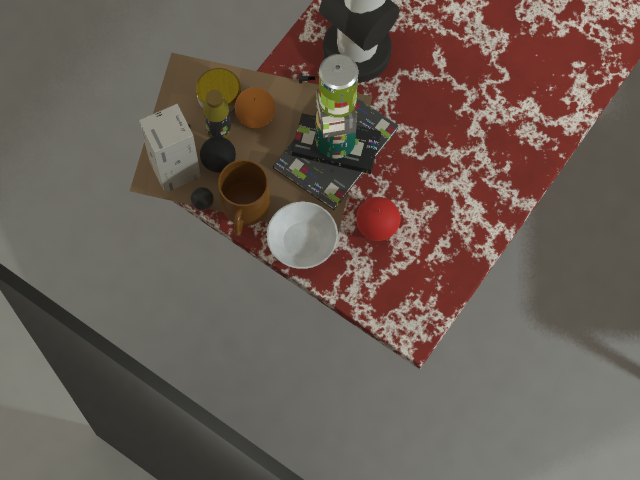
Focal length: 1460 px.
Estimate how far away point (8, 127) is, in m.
3.660
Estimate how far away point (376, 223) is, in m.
2.631
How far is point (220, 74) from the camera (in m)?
2.767
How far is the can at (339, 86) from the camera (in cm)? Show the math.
Physical size: about 6.2 cm
Edge pixels: (319, 86), (356, 86)
Size in pixels = 356 - 319 = 37 px
Distance = focal length * physical size / size in pixels = 1460 * 6.2 / 37 = 244.6 cm
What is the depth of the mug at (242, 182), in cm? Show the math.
Physical size: about 12.1 cm
Edge pixels: (239, 160), (250, 224)
Size in pixels = sqrt((250 - 239)^2 + (224 - 160)^2) = 65 px
Distance = focal length * physical size / size in pixels = 1460 * 12.1 / 65 = 271.8 cm
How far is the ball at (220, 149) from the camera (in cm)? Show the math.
Physical size: about 6.4 cm
Edge pixels: (205, 166), (229, 141)
Size in pixels = sqrt((229 - 205)^2 + (166 - 141)^2) = 35 px
Distance = focal length * physical size / size in pixels = 1460 * 6.4 / 35 = 267.0 cm
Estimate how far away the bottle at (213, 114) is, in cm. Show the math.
Physical size: about 4.4 cm
Edge pixels: (204, 116), (228, 112)
Size in pixels = sqrt((228 - 204)^2 + (116 - 112)^2) = 24 px
Distance = focal length * physical size / size in pixels = 1460 * 4.4 / 24 = 267.7 cm
